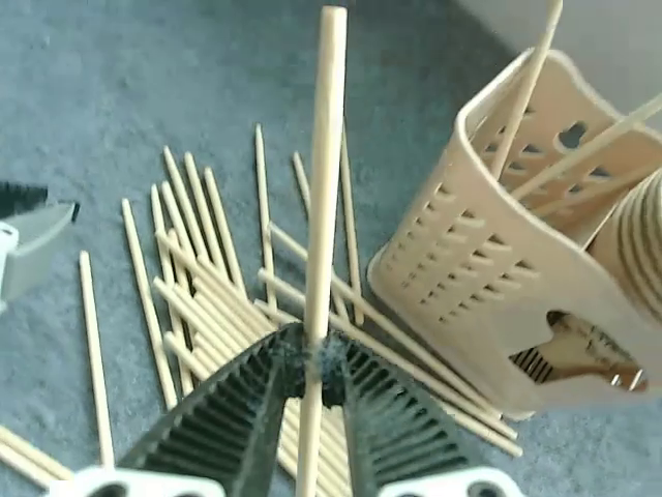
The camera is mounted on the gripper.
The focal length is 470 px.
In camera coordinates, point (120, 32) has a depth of 36 centimeters.
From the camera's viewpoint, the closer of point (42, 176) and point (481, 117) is point (481, 117).
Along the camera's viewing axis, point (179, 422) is 9 centimeters out.
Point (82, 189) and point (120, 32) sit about 14 centimeters from each other.
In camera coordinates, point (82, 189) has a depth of 31 centimeters.
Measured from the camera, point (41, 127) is 32 centimeters away.
